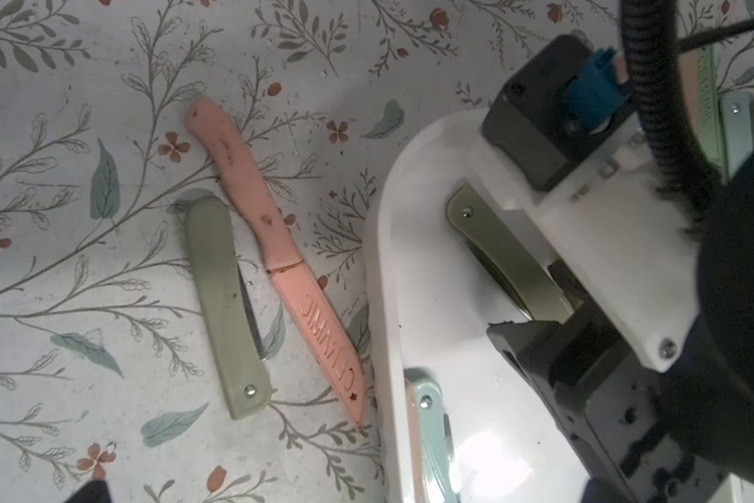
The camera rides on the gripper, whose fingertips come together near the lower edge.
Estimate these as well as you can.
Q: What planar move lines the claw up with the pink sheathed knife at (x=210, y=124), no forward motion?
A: 6.4 cm left and 2.9 cm up.
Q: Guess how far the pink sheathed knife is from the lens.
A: 22.9 cm.
